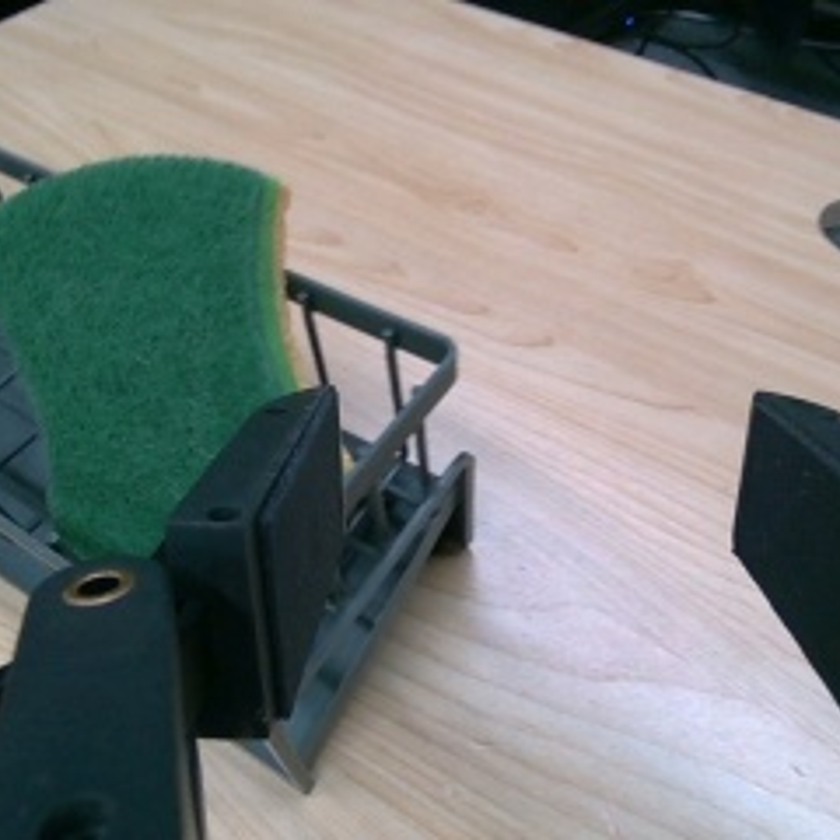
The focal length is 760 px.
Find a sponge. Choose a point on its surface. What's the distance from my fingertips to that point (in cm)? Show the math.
Where the fingertips would meet: at (538, 464), depth ≈ 11.2 cm
Sponge: at (120, 260), depth ≈ 17.5 cm
Ahead = object depth - fingertip depth = 17.5 - 11.2 = 6.3 cm
Right of the fingertips ≈ -9.1 cm
Down from the fingertips ≈ -4.3 cm
Straight-line distance = √(ahead² + right² + down²) = √(6.3² + (-9.1)² + (-4.3)²) = 11.9 cm
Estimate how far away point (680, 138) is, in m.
0.414
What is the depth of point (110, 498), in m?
0.183
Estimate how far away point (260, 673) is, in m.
0.073
